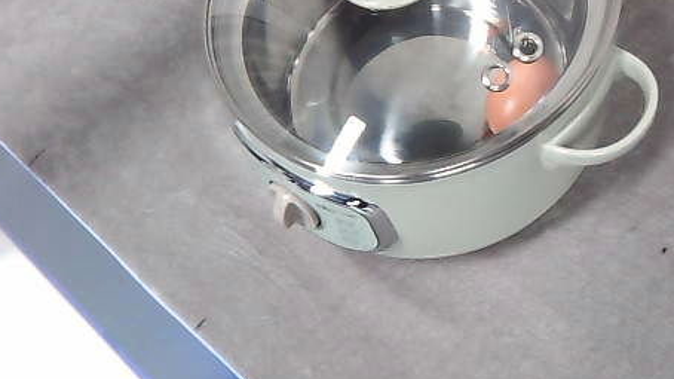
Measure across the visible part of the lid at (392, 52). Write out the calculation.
Physical size ≈ 23.4 cm
Edge pixels: (210, 52), (606, 52)
Size in pixels = 606 - 210 = 396 px
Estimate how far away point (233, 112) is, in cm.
39.6
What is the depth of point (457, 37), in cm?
50.7
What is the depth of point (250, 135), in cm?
39.6
